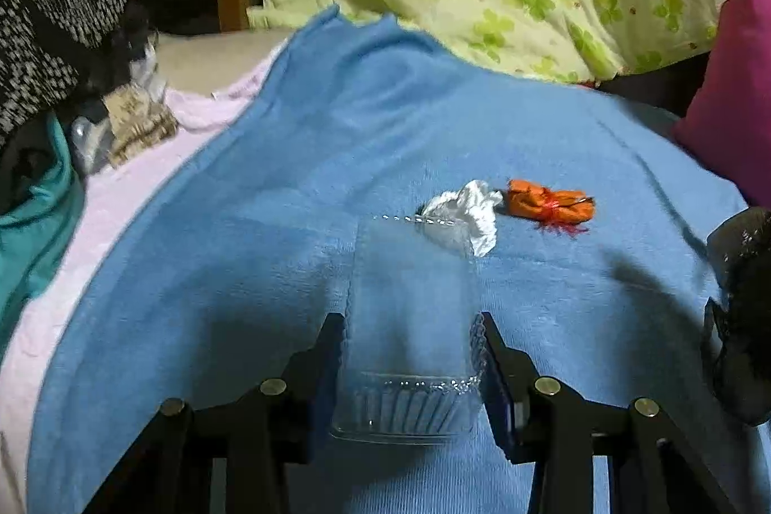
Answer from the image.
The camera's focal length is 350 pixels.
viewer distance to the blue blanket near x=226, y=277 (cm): 20.6
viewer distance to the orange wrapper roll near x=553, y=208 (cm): 25.1
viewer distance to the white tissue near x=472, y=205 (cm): 20.8
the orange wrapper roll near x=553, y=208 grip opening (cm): 3.0
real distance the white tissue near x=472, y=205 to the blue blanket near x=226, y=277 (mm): 166
